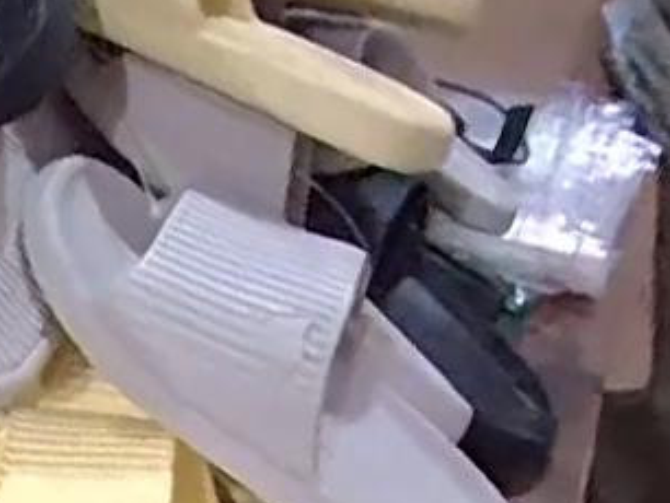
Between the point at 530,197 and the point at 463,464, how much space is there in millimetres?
374

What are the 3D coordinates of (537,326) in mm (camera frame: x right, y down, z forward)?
(136, 51, 834)

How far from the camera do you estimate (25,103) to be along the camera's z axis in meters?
0.51

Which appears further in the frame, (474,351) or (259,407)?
(474,351)

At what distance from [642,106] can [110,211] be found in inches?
27.29

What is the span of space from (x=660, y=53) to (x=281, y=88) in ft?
2.18

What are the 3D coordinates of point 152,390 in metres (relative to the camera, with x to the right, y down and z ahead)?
(-0.073, 0.055, 0.479)

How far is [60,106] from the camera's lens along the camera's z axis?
542mm

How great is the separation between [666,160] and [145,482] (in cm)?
70.4

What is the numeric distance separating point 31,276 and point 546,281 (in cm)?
44.5

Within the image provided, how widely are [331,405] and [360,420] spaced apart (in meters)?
0.02

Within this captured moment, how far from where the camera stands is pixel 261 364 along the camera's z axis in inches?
18.79

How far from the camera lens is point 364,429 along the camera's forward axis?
1.772 ft

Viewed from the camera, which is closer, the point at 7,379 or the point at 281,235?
the point at 7,379

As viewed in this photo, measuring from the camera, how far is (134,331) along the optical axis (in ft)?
1.55

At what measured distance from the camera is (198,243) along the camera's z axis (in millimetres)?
496

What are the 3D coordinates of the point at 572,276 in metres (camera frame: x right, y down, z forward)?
(0.165, 0.018, 0.865)

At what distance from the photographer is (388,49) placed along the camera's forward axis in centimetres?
82.8

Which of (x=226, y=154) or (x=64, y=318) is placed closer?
(x=64, y=318)

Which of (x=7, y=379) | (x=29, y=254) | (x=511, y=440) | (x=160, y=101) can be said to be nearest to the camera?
(x=7, y=379)

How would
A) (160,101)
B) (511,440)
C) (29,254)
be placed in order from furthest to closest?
(511,440) → (160,101) → (29,254)

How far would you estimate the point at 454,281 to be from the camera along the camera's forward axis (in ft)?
2.60

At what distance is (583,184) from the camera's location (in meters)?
0.97
